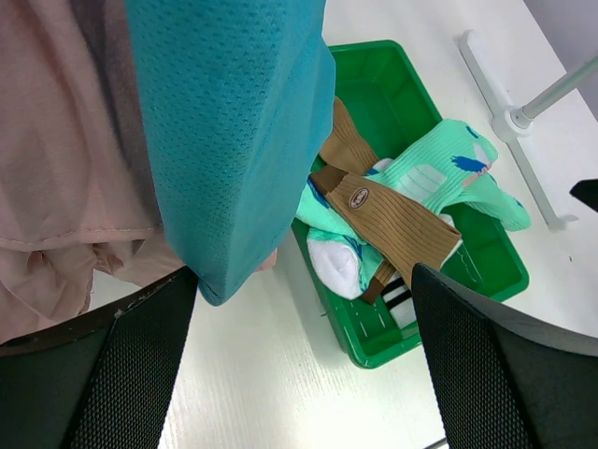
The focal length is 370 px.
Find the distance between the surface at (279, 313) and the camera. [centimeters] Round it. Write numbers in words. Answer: Forty centimetres
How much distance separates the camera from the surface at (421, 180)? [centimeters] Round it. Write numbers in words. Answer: Forty-three centimetres
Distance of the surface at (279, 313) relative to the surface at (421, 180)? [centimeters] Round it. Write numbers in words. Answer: Twenty-three centimetres
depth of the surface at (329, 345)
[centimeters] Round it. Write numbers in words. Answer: Forty centimetres
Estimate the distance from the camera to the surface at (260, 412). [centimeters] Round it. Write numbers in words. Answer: Thirty-six centimetres
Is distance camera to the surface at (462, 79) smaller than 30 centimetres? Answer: No
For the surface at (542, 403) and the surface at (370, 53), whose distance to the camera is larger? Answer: The surface at (370, 53)
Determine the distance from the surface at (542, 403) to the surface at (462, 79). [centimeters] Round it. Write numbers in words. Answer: Sixty-six centimetres
